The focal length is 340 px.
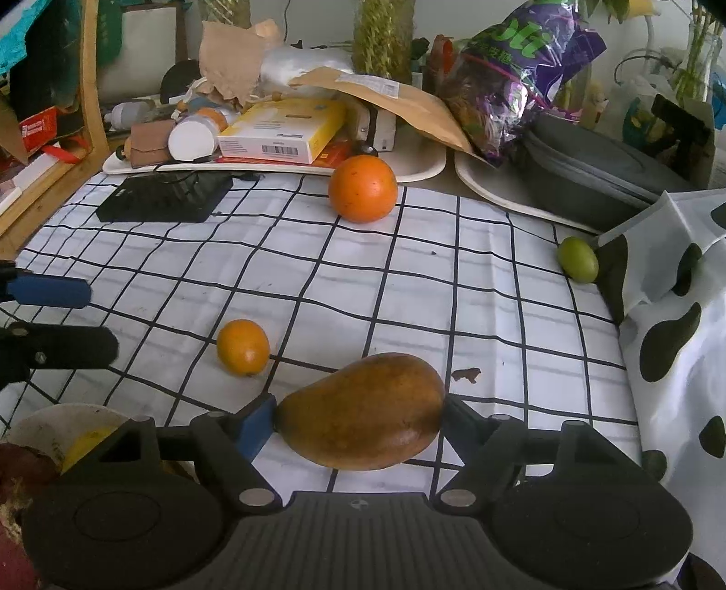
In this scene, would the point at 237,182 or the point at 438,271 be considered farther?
the point at 237,182

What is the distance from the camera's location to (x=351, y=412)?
0.116m

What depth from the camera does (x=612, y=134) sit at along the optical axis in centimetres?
33.8

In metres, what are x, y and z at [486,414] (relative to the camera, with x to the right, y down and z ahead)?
(0.064, 0.061, 0.161)

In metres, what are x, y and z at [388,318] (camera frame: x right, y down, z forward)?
(0.015, 0.014, 0.201)

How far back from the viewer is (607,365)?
179mm

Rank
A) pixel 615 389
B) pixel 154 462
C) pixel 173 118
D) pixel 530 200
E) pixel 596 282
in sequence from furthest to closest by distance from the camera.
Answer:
pixel 173 118
pixel 530 200
pixel 596 282
pixel 615 389
pixel 154 462

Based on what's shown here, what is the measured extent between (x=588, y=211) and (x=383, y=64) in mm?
279

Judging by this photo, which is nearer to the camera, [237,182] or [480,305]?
[480,305]

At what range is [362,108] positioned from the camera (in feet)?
1.051

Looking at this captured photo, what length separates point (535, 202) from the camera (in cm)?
26.8

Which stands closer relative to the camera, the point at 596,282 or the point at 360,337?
the point at 360,337

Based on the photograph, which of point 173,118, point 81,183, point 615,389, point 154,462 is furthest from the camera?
point 81,183

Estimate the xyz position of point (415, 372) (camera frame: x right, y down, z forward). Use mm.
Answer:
(20, 29, 128)

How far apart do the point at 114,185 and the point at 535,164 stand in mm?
444

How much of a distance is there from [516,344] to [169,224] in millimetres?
285

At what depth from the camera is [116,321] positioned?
194 millimetres

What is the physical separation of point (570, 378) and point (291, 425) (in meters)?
0.161

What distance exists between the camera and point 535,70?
24.3 centimetres

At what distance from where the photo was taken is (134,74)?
605mm

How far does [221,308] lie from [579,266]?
0.827ft

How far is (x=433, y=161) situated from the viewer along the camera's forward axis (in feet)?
1.012

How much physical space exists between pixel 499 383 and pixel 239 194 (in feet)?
0.852
